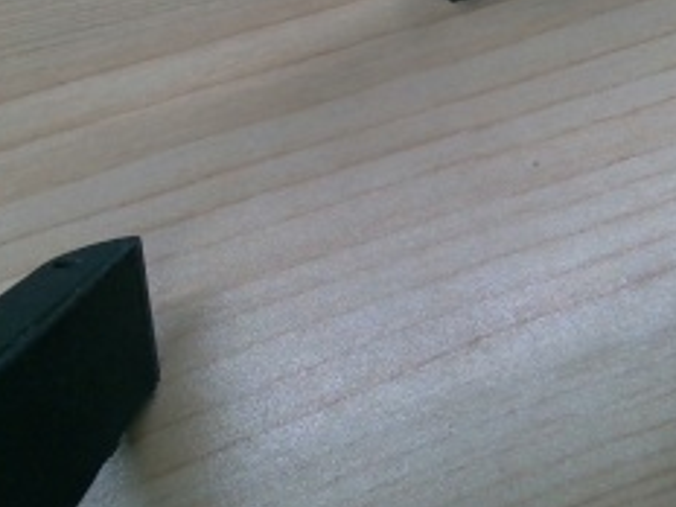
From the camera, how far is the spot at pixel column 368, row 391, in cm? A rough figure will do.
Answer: 8 centimetres
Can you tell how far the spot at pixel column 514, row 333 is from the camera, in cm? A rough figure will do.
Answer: 8 centimetres
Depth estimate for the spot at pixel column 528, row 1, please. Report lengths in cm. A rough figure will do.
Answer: 11 centimetres
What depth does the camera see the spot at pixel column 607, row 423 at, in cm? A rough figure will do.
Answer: 8 centimetres
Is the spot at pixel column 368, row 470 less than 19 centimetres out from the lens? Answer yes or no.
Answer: yes
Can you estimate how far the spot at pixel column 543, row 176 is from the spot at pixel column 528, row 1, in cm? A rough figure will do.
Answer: 4 centimetres
